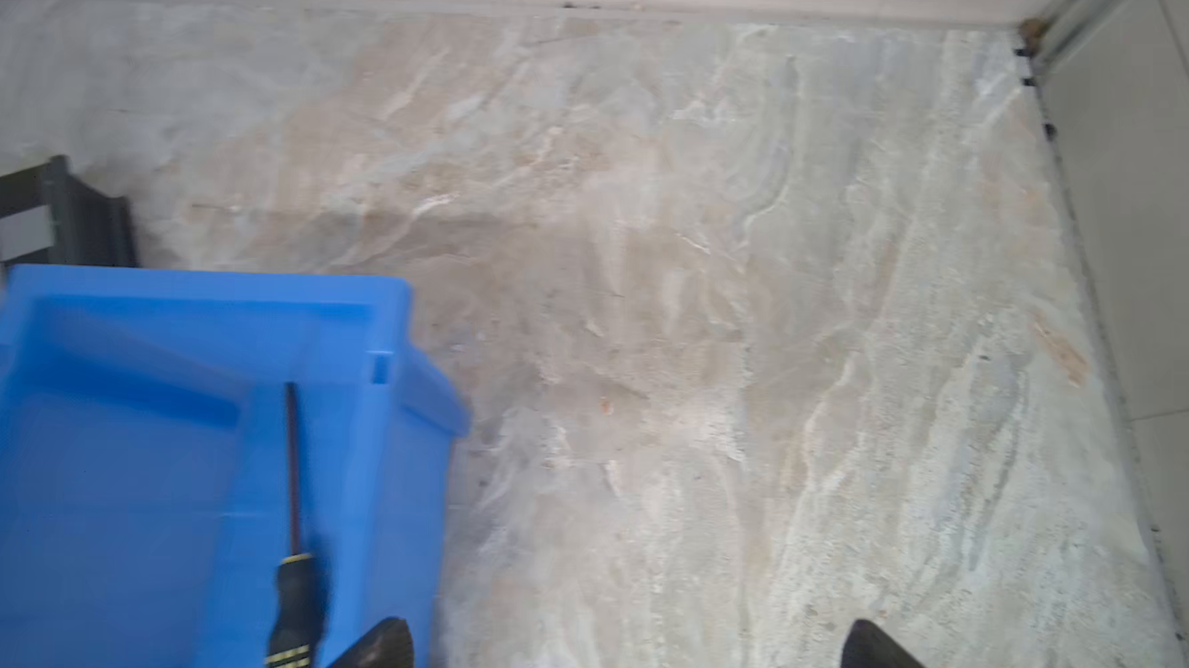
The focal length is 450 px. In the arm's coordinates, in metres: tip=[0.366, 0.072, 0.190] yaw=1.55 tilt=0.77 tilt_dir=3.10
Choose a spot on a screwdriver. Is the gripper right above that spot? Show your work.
Screwdriver: at (294, 513)
Spot straight below the gripper: (612, 567)
Gap right in the image ~ -0.183 m
Gap up in the image ~ 0.030 m
Image right, in the arm's axes = (cos(yaw), sin(yaw)) = (cos(1.55), sin(1.55)) = (0.021, 1.000)
Image up, in the arm's axes = (-sin(yaw), cos(yaw)) = (-1.000, 0.021)
Move = gap right * image right + gap up * image up = -0.183 * (0.021, 1.000) + 0.030 * (-1.000, 0.021) = (-0.034, -0.182) m
Target = tip + move = (0.366, 0.072) + (-0.034, -0.182) = (0.332, -0.110) m
Length of the move = sqrt((-0.034)**2 + (-0.182)**2) = 0.185 m
Lined up (within 0.02 m)? 0.185 >= 0.02, so no
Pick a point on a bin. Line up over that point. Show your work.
Bin: at (139, 444)
Spot straight below the gripper: (612, 567)
Gap right in the image ~ -0.226 m
Gap up in the image ~ 0.058 m
Image right, in the arm's axes = (cos(yaw), sin(yaw)) = (cos(1.55), sin(1.55)) = (0.021, 1.000)
Image up, in the arm's axes = (-sin(yaw), cos(yaw)) = (-1.000, 0.021)
Move = gap right * image right + gap up * image up = -0.226 * (0.021, 1.000) + 0.058 * (-1.000, 0.021) = (-0.063, -0.225) m
Target = tip + move = (0.366, 0.072) + (-0.063, -0.225) = (0.303, -0.153) m
Length of the move = sqrt((-0.063)**2 + (-0.225)**2) = 0.234 m
Lined up before moving (within 0.02 m)? 0.234 >= 0.02, so no
